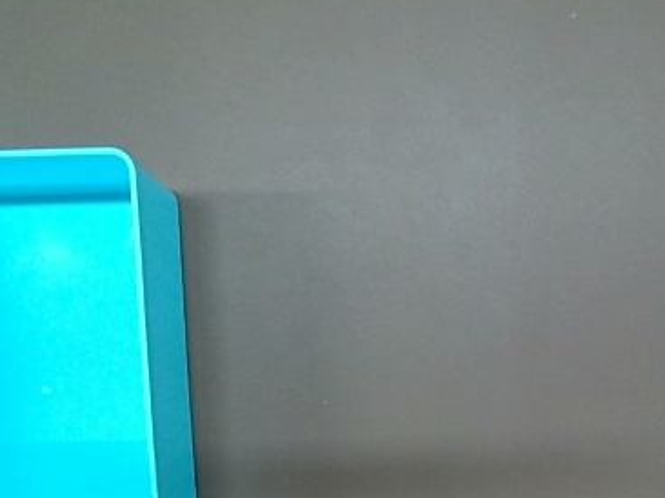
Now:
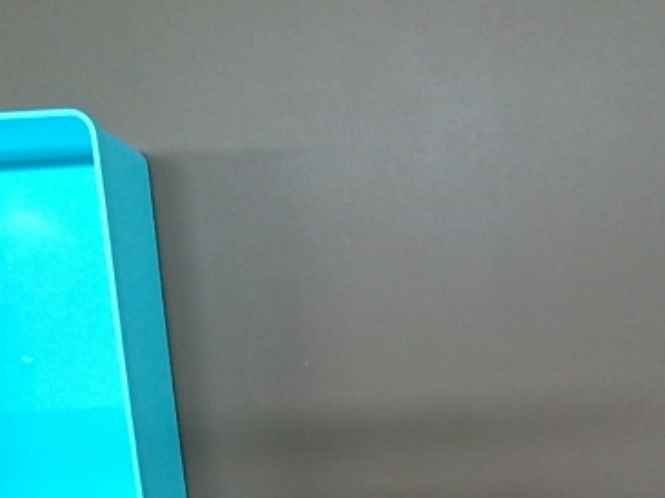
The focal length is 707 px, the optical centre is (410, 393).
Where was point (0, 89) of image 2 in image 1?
[38, 127]
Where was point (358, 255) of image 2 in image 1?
[381, 297]
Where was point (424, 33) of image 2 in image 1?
[452, 87]
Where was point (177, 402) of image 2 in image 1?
[195, 437]
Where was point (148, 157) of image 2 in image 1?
[178, 196]
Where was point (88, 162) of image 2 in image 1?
[124, 199]
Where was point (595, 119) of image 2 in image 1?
[616, 173]
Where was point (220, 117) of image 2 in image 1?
[251, 160]
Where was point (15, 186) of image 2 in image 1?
[46, 220]
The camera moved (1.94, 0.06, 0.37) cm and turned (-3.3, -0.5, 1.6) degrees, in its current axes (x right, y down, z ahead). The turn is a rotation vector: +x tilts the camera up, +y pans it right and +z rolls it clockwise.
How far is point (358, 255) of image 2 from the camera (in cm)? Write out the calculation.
Same point in image 1: (381, 297)
Lens distortion: small
Corrected for the turn = (381, 297) rotated by (3.3, 0.5, -1.6) degrees = (384, 256)
Shift in x = 384 - 358 = 26 px
Pixels from centre = 384 - 410 = -26 px
Depth = (focal length * move right - pixels from centre * move ahead) / shift = (707 * 1.94 - (-26) * 0.37) / 26 = (1371.58 - (-9.62)) / 26 = 1381.2 / 26 = 53.1 cm
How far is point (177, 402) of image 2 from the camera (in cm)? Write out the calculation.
Same point in image 1: (195, 437)
Lens distortion: small
Corrected for the turn = (195, 437) rotated by (3.3, 0.5, -1.6) degrees = (203, 402)
Shift in x = 203 - 177 = 26 px
Pixels from centre = 203 - 410 = -207 px
Depth = (focal length * move right - pixels from centre * move ahead) / shift = (707 * 1.94 - (-207) * 0.37) / 26 = (1371.58 - (-76.59)) / 26 = 1448.17 / 26 = 55.7 cm
